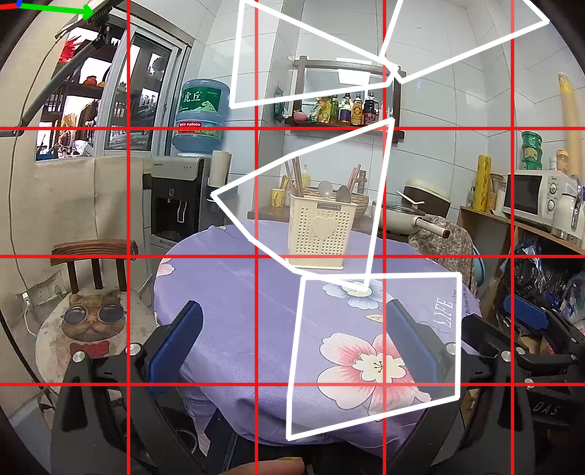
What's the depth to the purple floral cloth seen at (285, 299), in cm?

~36.2 cm

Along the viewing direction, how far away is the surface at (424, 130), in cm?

~119.4 cm

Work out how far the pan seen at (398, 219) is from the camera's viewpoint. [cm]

~94.0 cm

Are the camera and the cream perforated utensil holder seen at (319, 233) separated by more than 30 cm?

Yes

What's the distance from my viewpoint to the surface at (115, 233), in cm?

~81.7 cm

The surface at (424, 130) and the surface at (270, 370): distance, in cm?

~158.6 cm

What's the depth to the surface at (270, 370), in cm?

~21.2 cm

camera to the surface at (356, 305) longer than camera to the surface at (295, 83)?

No

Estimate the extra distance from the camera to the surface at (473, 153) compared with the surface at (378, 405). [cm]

~94.7 cm

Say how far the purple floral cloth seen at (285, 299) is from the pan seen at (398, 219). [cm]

~78.2 cm

